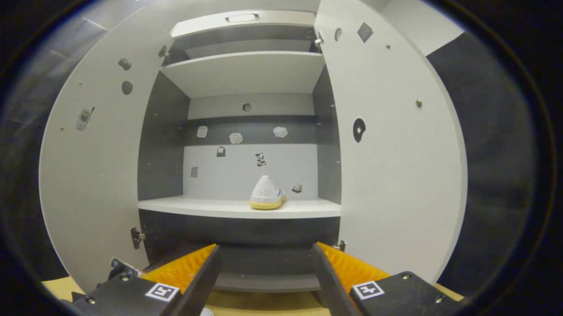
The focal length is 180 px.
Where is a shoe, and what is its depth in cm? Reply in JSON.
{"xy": [268, 196], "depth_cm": 36.5}
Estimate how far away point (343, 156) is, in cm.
33.1
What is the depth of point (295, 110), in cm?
63.3
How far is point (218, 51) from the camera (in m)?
0.518
